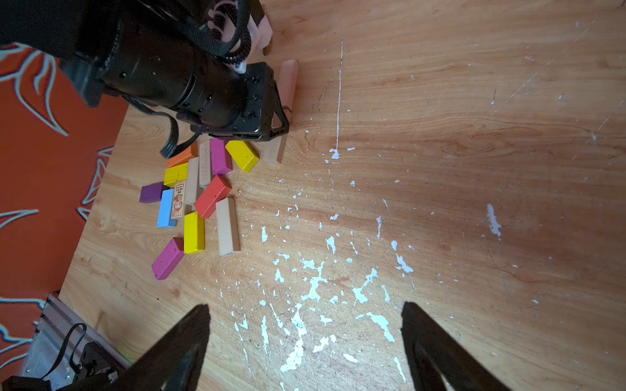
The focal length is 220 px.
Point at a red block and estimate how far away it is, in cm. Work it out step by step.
Position in the image: (216, 192)
Endpoints: (199, 214), (224, 181)
Apparent span = sqrt((224 - 199)^2 + (214 - 181)^2) = 41 px
True span ≈ 6.4 cm
Depth = focal length * true span / apparent span = 220 * 6.4 / 41 = 34.3 cm
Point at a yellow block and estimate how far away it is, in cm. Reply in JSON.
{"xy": [194, 222], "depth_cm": 34.6}
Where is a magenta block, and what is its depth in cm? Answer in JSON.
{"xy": [170, 257], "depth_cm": 34.7}
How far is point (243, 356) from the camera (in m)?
0.274
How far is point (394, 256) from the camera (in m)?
0.234
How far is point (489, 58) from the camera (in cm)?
24.2
